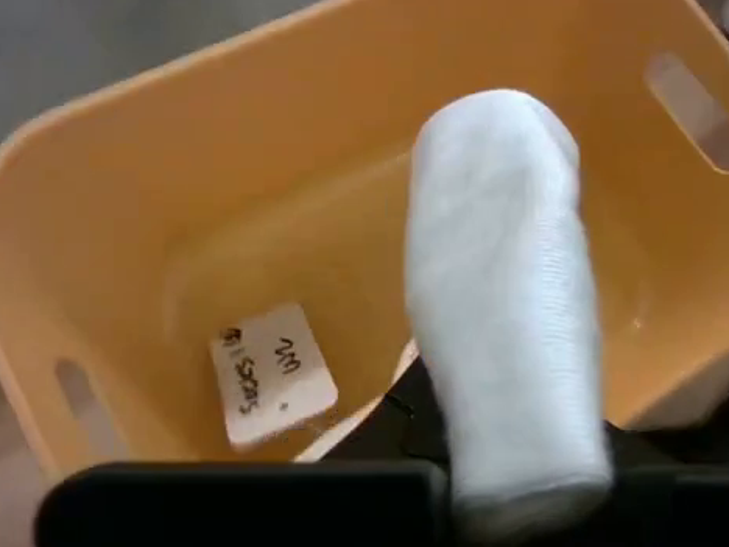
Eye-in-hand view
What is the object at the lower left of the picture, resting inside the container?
It is a white tag with dark handwriting on it.
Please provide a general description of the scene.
The view looks down into an orange container with handle openings in its sides. A white fabric item, resembling a sock, extends up from the dark gripper at the bottom of the picture. A white tag with handwriting lies inside the container, and some black material is visible near the gripper.
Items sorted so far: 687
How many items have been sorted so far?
A total of 687 items have been sorted so far.
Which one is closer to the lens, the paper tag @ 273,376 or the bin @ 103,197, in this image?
bin
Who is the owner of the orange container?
The photo cannot tell.
